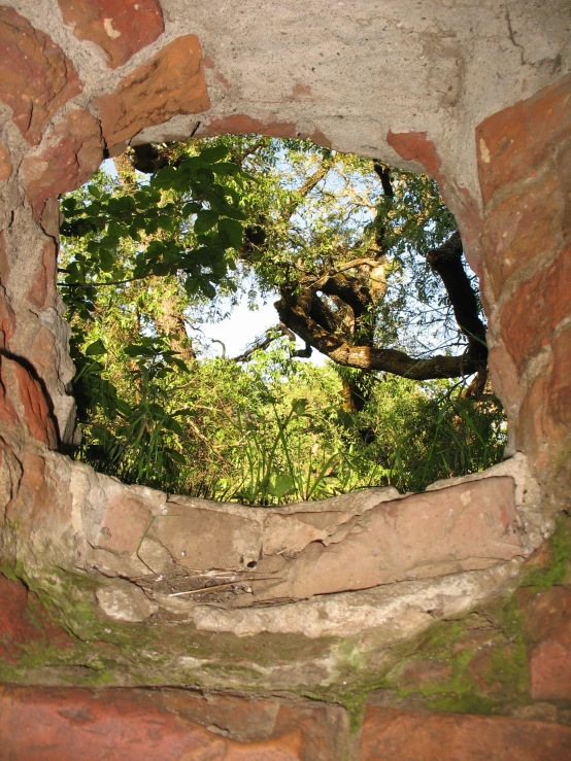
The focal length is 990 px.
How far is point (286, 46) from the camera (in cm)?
145.0
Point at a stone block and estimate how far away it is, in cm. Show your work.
Location: (407, 543)
Edge pixels: (255, 586), (514, 510)
Size in the image = sqrt((514 - 255)^2 + (586 - 510)^2) = 270 px
Physical size: about 36.0 cm
Distance from the camera = focal length * physical size / size in the image = 990 * 36.0 / 270 = 132.0 cm
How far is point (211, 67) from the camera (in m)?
1.472
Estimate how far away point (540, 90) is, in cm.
138.1
